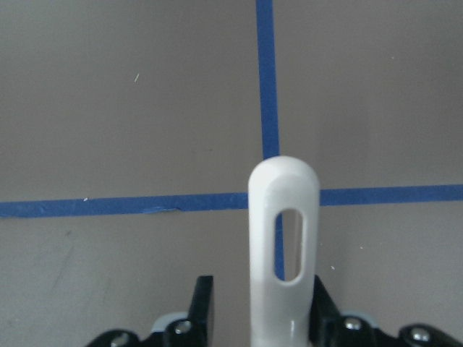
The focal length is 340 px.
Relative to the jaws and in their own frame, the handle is 1 cm right, 5 cm up and 1 cm forward.
